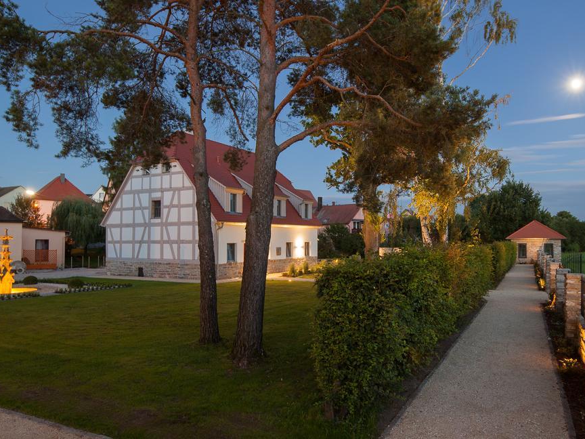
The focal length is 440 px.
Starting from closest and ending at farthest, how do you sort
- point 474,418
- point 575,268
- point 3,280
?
1. point 474,418
2. point 3,280
3. point 575,268

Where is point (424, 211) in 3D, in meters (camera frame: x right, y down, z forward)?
(6.82, -0.40, 21.87)

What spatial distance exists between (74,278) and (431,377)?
61.1 ft

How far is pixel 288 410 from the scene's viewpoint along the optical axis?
5.53 meters

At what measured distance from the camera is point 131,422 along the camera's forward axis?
5503 mm

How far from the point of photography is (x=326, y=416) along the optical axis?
523cm

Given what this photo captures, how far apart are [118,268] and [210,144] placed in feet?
29.2

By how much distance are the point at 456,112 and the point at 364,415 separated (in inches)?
193

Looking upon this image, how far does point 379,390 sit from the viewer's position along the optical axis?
5218 millimetres

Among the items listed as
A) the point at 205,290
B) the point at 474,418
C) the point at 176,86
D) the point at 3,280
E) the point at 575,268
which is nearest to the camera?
the point at 474,418

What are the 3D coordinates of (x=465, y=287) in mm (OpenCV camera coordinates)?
(4464, 1755, 10809)

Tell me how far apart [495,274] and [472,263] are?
8676mm

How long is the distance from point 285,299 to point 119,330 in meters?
6.21

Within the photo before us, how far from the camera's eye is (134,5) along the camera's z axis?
29.7 feet

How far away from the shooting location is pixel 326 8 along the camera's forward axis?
9016mm

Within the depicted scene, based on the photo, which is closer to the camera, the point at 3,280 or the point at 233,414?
the point at 233,414

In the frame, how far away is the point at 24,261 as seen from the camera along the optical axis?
3165 cm

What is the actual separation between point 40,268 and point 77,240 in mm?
5588

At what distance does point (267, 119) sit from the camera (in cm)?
795

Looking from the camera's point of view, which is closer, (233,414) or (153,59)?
(233,414)

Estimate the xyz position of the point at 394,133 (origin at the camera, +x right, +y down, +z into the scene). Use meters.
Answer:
(1.79, -1.50, 7.47)

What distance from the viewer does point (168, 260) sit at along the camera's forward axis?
79.1ft

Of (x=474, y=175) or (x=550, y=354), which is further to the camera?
(x=474, y=175)
